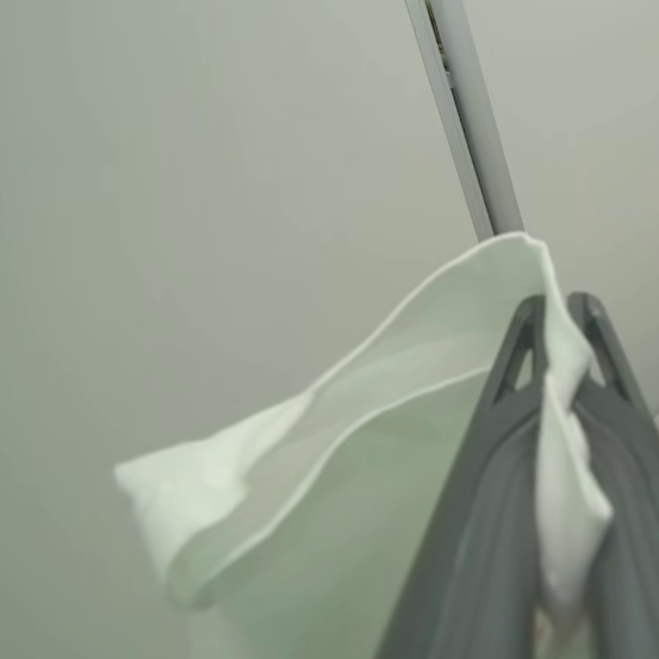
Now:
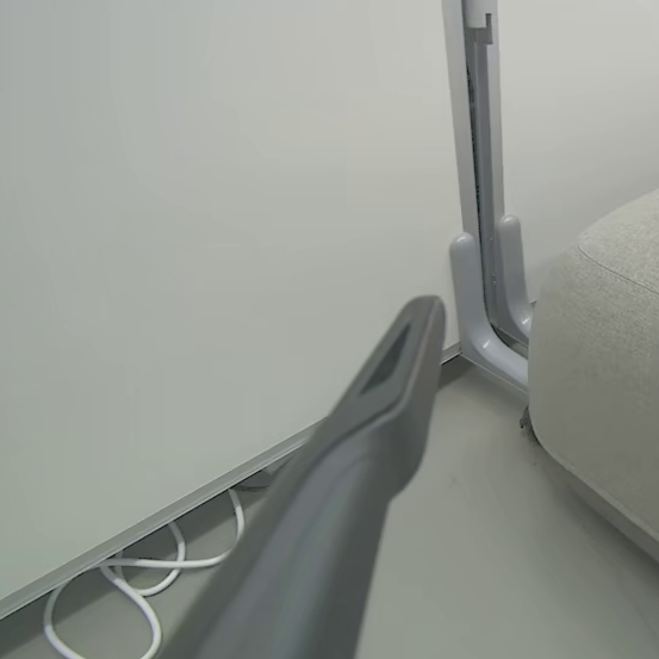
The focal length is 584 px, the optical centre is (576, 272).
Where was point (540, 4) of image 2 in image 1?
[564, 233]
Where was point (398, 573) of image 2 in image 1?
out of view
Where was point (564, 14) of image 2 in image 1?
[585, 233]
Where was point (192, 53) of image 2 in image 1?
[307, 370]
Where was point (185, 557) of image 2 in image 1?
out of view
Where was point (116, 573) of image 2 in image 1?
out of view
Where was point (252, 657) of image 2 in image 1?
out of view
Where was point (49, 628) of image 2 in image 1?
out of view
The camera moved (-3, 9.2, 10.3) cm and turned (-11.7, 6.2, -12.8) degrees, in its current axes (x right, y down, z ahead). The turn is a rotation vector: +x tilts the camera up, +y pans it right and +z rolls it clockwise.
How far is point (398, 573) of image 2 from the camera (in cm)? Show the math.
Match in image 1: out of view, so can't triangulate
Estimated depth ≈ 60.6 cm
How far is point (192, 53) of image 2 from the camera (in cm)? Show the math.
Match in image 1: (307, 370)
Lens distortion: too large to triangulate
Estimated depth ≈ 47.0 cm
